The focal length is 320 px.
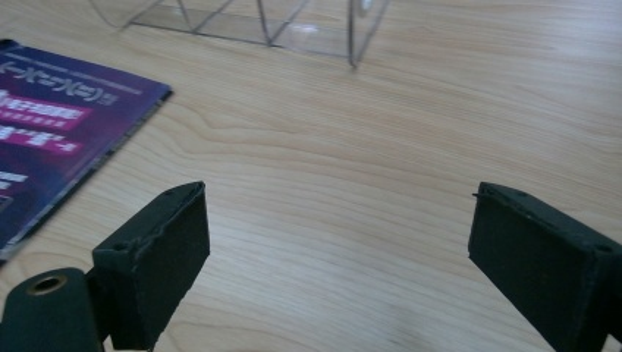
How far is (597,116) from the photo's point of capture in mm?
203

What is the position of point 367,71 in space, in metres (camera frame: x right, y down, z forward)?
(0.045, -0.082, 0.246)

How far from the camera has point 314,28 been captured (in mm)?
286

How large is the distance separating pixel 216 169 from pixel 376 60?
0.498 ft

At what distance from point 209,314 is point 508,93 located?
23.5 cm

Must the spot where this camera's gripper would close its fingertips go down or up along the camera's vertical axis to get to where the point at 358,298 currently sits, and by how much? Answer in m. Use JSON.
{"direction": "down", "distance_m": 0.048}

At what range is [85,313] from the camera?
5.0 cm

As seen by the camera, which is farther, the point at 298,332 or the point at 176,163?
the point at 176,163

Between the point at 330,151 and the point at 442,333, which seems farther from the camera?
the point at 330,151

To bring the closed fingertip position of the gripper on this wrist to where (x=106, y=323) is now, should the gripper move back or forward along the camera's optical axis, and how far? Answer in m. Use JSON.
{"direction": "back", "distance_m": 0.053}

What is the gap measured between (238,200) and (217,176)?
0.023 m

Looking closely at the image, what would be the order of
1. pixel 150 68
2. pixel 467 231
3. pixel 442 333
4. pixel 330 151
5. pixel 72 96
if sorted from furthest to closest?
pixel 150 68 → pixel 72 96 → pixel 330 151 → pixel 467 231 → pixel 442 333

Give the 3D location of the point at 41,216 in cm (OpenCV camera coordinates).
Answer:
(-15.2, 2.2, 17.9)

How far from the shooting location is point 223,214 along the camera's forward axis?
179 millimetres

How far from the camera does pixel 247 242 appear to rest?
168mm

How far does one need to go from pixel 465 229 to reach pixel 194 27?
0.293 metres

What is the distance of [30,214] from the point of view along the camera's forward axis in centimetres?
17.9

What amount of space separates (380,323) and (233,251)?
0.260 feet

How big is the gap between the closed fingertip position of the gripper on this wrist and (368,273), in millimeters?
60

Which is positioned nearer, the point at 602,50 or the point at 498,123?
the point at 498,123

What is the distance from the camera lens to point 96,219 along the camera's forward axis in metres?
0.182

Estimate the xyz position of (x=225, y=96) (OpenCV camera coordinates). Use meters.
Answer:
(-0.064, -0.061, 0.240)

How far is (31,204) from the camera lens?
0.184m

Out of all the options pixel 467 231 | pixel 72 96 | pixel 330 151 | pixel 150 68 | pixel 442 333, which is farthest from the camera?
pixel 150 68

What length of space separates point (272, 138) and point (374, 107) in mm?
74

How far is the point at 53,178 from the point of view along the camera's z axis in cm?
19.4

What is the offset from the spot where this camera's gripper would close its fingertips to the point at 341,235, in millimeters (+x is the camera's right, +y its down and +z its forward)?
(7, 22, 54)
